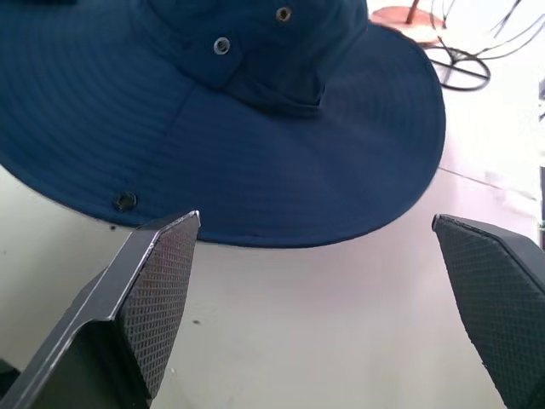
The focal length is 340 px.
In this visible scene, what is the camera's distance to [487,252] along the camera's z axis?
77mm

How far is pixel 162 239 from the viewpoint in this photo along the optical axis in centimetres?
7.5

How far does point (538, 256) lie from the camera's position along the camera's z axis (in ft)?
0.224

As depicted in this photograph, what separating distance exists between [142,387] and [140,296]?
18mm

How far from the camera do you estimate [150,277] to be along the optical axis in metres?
0.068

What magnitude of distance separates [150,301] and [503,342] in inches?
2.94

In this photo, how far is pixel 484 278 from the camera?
0.077 meters

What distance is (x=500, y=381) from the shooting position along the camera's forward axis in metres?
0.071

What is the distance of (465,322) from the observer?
85 mm

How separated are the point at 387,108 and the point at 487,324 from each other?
0.508 feet

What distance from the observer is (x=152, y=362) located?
0.068 metres

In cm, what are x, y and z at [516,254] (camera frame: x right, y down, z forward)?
(5.2, 1.1, 7.0)

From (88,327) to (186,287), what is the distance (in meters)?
0.035

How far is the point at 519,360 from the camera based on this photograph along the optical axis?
0.066 m

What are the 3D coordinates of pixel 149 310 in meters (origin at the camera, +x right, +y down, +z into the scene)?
(-0.024, 0.021, 0.068)

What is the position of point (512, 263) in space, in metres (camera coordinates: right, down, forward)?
(0.051, 0.012, 0.069)
